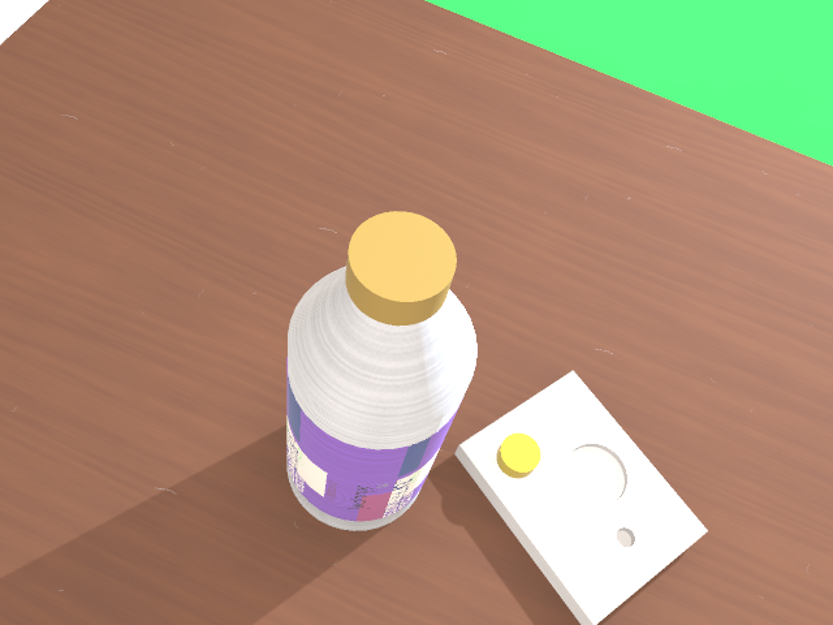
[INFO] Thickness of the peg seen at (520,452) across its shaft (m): 0.02
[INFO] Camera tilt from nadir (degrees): 31
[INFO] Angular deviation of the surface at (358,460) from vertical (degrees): 0
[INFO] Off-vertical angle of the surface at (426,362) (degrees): 29
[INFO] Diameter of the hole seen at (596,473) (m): 0.03
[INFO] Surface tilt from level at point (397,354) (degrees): 61
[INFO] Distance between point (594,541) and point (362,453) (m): 0.13
